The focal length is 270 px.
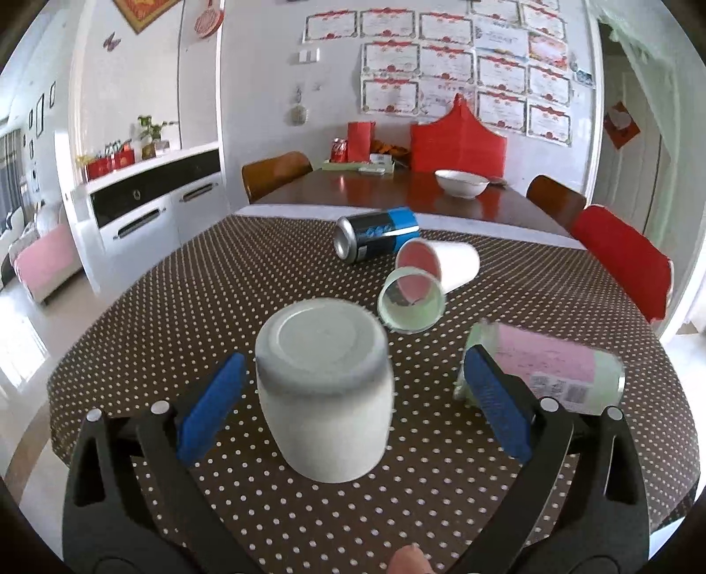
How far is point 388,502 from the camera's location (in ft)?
0.425

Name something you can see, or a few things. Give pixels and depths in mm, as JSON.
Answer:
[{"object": "inverted white cup", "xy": [326, 389], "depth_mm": 98}]

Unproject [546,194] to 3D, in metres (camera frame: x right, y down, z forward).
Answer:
(0.790, -0.339, 0.877)

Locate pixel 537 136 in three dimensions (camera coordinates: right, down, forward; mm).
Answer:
(933, -720, 1016)

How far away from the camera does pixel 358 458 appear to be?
0.414ft

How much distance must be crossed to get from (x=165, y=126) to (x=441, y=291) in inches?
70.84

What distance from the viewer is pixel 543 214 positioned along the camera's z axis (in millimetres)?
666

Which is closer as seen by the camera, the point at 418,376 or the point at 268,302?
the point at 418,376

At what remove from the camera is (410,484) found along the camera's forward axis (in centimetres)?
14.0

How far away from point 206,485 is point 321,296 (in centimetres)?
24.1

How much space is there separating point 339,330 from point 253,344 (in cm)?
17.0

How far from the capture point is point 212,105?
1.192 meters

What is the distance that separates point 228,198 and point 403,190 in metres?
1.209

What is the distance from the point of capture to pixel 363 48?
3.182 feet

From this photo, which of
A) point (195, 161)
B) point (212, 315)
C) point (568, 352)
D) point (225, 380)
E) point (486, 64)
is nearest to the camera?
point (225, 380)

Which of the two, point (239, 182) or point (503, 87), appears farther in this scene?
point (239, 182)

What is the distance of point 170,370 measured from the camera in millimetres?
210

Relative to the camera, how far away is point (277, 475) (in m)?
0.143
